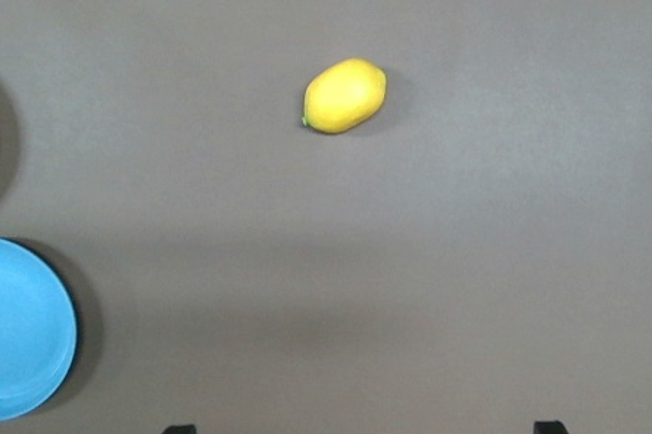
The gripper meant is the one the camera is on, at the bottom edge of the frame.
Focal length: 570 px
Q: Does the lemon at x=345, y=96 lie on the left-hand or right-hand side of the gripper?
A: left
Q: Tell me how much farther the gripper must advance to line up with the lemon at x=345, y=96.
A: 38.5 cm
